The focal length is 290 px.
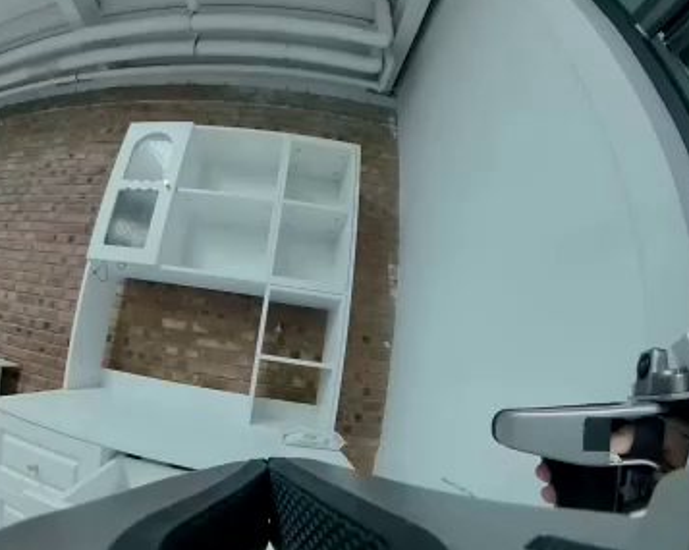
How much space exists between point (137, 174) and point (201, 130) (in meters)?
0.33

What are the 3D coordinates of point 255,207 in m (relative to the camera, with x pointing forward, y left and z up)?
(1.120, 0.340, 0.276)

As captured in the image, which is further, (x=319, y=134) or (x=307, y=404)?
(x=319, y=134)

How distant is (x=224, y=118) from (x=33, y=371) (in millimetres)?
1704

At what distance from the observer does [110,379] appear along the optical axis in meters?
0.90

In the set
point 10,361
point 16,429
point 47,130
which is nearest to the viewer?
point 16,429

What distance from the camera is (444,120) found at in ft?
4.08

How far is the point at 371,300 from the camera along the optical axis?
1.40 m

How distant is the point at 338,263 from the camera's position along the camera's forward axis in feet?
3.94

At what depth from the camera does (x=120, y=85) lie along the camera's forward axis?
4.541 feet

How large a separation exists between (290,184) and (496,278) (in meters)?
0.98

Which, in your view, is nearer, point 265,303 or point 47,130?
point 265,303

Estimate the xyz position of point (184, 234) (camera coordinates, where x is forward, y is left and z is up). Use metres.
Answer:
(1.140, 0.679, 0.197)

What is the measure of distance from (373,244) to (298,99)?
99.0 cm

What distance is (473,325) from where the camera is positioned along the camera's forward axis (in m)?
0.89

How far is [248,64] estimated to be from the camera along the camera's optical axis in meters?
1.42

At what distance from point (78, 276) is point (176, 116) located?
105.4 centimetres

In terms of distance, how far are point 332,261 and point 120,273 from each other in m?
0.93

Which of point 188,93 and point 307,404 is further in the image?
point 188,93

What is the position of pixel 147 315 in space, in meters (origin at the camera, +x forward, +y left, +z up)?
(1.085, 0.863, -0.162)

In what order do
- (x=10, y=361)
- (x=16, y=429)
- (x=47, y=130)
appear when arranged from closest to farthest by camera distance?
(x=16, y=429)
(x=10, y=361)
(x=47, y=130)

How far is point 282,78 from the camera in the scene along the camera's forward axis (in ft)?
5.33

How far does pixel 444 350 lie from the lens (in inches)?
39.29
